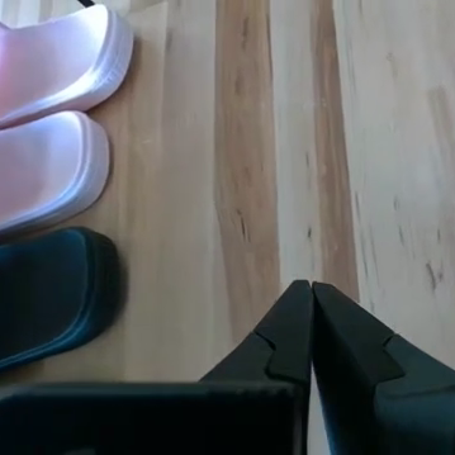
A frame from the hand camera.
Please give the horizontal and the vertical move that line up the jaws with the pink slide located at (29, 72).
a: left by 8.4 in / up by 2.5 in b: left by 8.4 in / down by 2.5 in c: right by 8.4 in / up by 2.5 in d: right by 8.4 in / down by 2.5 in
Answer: a
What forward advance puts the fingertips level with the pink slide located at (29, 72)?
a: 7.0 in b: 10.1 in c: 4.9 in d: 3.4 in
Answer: b
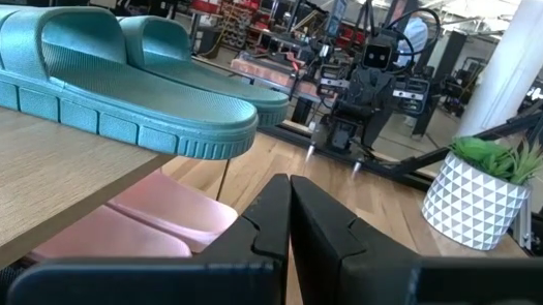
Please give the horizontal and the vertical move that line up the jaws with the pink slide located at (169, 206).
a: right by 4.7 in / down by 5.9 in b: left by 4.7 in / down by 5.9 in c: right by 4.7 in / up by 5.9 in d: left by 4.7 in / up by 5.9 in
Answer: b
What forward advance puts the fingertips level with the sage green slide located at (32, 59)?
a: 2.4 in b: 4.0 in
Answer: b
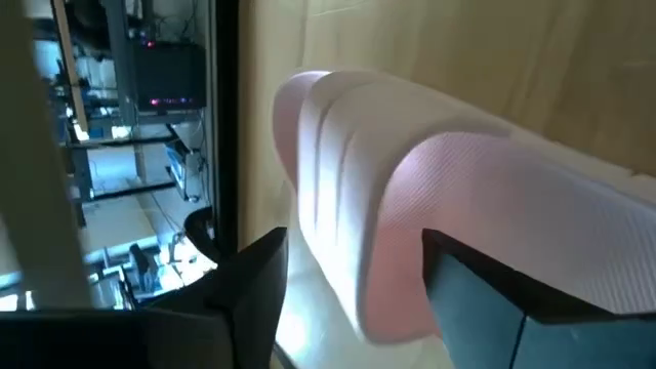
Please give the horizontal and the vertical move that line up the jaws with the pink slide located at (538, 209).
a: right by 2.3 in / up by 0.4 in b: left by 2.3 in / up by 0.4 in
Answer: a
